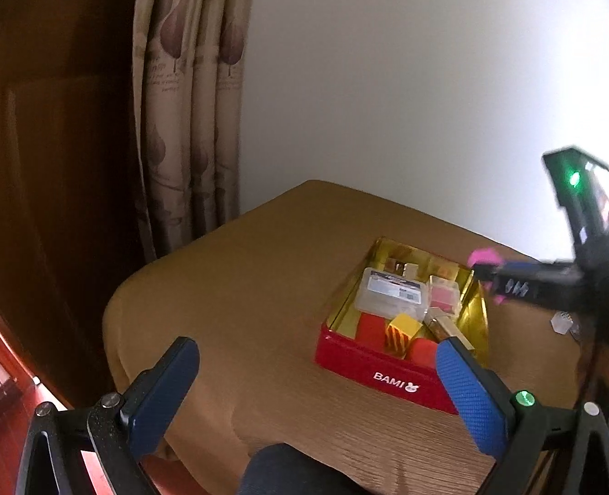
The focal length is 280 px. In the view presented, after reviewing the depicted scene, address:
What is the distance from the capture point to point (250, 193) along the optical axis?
3.166 feet

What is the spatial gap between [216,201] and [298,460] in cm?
87.6

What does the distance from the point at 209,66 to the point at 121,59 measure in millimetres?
305

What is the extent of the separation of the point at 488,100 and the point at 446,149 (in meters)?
0.176

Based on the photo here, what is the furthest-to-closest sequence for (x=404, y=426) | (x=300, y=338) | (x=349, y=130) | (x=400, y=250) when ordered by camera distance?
(x=349, y=130)
(x=400, y=250)
(x=300, y=338)
(x=404, y=426)

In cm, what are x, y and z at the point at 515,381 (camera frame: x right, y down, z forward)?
(27.9, 17.7, 26.5)

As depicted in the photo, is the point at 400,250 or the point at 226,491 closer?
the point at 226,491

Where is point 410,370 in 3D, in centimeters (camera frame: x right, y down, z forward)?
(9.7, 11.2, 22.7)

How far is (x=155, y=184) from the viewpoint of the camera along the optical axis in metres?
0.639

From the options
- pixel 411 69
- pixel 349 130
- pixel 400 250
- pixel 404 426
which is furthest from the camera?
pixel 349 130

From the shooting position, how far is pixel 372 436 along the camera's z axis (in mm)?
212

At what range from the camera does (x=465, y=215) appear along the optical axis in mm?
650

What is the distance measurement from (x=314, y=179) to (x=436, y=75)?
1.504ft

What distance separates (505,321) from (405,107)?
54.0 centimetres

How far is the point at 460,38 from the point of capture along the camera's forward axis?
463 millimetres

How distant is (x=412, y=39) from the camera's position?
52.3 centimetres

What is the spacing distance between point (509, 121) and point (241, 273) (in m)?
0.680

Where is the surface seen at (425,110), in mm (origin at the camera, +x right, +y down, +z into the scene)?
(295, -343, 593)

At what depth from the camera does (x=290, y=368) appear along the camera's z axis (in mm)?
273

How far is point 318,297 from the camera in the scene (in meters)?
0.373

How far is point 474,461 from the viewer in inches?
7.00

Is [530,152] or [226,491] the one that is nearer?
[226,491]

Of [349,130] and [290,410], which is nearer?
[290,410]
